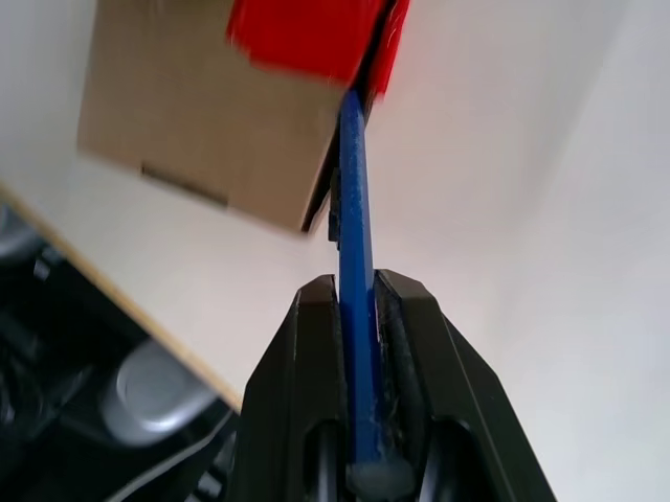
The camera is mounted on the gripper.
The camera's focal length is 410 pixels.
Please report the distance between the lens and the spot at pixel (572,117).
1. 7 in 2. 15 in 3. 33 in
1. 7 in
how far away is the spot at pixel (329,129) from the camera in this shot
1. 5 in 2. 7 in
1. 5 in
Of the two, the spot at pixel (109,276) and the spot at pixel (483,396), which is closest to the camera?
1. the spot at pixel (483,396) 2. the spot at pixel (109,276)
1. the spot at pixel (483,396)
Does the spot at pixel (327,136) appear deeper in the image than the spot at pixel (422,324)?
1. Yes 2. No
1. Yes
Estimate the distance that separates the spot at pixel (329,129) and the spot at pixel (422,324).
1. 7 in 2. 2 in 3. 4 in 4. 3 in
4. 3 in
Measure the spot at pixel (572,117) to the spot at pixel (386,441), straight line.
1. 4 in 2. 7 in
2. 7 in
need distance the spot at pixel (327,136) to the spot at pixel (483,396)
1. 7 in 2. 3 in 3. 2 in
2. 3 in
Check: the spot at pixel (386,441) nearer than 5 in to camera?
1. Yes 2. No
1. Yes
